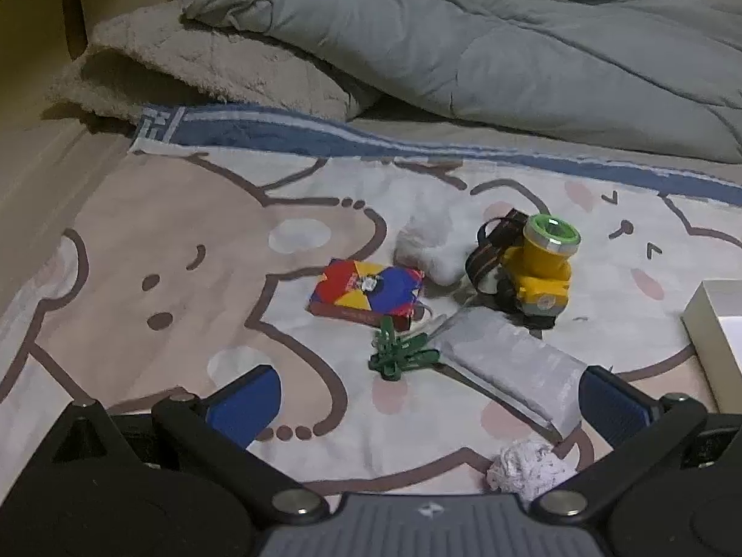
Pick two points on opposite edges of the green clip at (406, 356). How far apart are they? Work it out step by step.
Actual size ≈ 5.3 cm
Edge pixels: (373, 341), (431, 368)
Apparent size = sqrt((431 - 373)^2 + (368 - 341)^2) = 64 px
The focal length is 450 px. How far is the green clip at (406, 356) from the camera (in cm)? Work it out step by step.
Depth = focal length * actual size / apparent size = 450 * 5.3 / 64 = 37.3 cm
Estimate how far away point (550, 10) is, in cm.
71.7
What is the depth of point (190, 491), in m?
0.057
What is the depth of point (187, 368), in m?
0.317
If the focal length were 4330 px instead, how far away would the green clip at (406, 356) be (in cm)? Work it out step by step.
Depth = focal length * actual size / apparent size = 4330 * 5.3 / 64 = 358.6 cm
